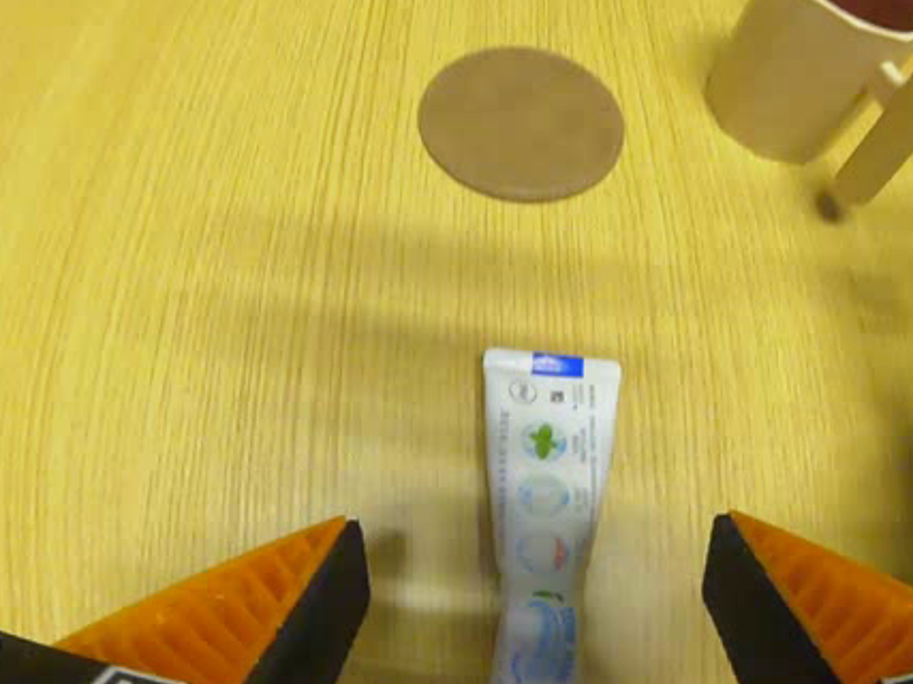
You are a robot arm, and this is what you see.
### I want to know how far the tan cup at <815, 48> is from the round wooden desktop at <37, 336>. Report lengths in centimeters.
33.7 centimeters.

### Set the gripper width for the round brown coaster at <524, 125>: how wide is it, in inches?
3.6 inches.

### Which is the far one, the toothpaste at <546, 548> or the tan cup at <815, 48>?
The tan cup.

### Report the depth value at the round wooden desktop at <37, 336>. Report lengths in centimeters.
21.2 centimeters.

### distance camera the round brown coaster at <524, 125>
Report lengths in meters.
0.292 meters.

